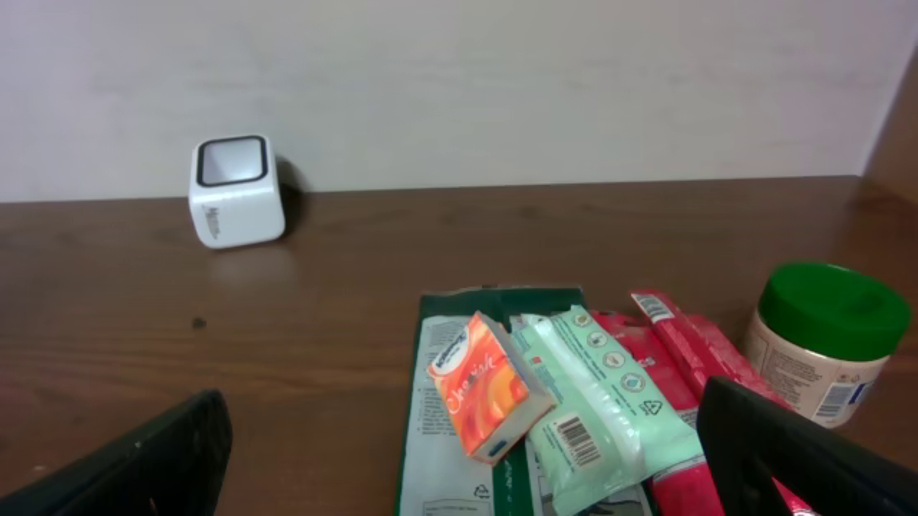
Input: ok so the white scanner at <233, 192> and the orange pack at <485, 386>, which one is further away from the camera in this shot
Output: the white scanner
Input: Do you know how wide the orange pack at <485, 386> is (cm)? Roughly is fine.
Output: 5 centimetres
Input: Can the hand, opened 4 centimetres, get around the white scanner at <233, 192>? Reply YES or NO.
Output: NO
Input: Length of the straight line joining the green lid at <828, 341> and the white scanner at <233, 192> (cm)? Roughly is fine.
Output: 49 centimetres
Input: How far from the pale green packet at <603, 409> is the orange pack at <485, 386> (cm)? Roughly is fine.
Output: 6 centimetres
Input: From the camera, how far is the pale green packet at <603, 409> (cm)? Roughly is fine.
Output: 25 centimetres
